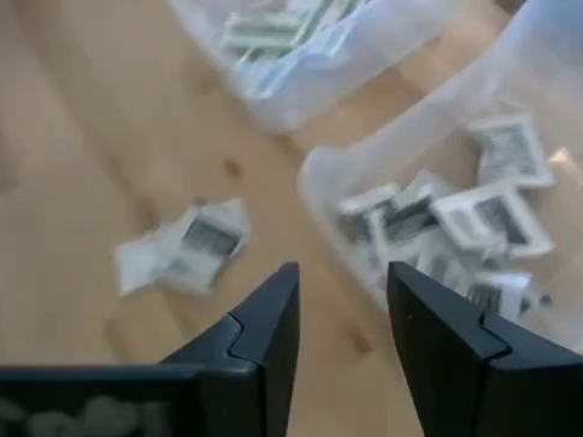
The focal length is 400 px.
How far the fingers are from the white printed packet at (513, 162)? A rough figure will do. 8 in.
